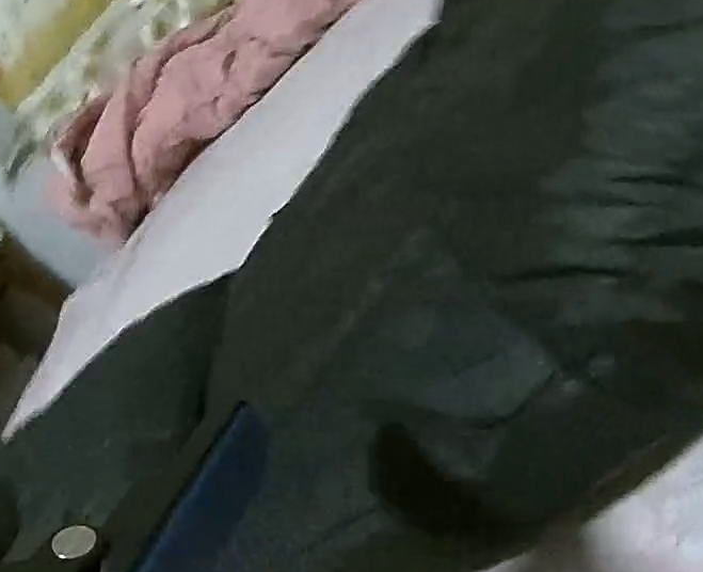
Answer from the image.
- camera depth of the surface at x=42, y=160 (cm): 161.8
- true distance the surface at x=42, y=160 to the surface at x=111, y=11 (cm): 52.6
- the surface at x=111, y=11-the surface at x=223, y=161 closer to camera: surface at x=223, y=161
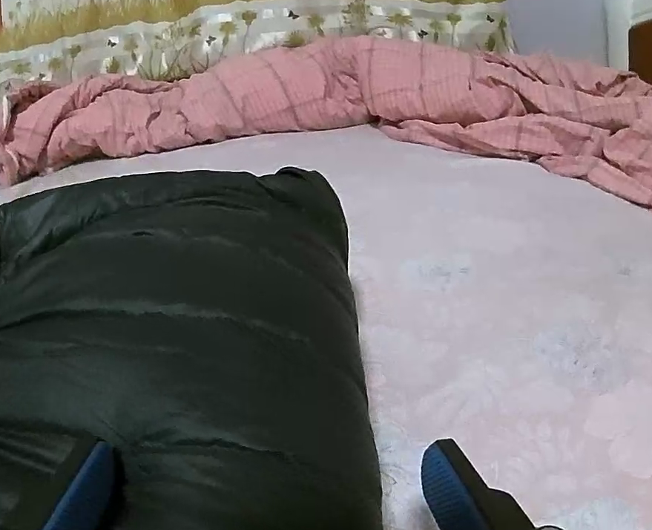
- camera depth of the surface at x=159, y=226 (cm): 18.4
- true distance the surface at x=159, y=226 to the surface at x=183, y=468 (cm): 11.2
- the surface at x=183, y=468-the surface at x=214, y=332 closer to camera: surface at x=183, y=468
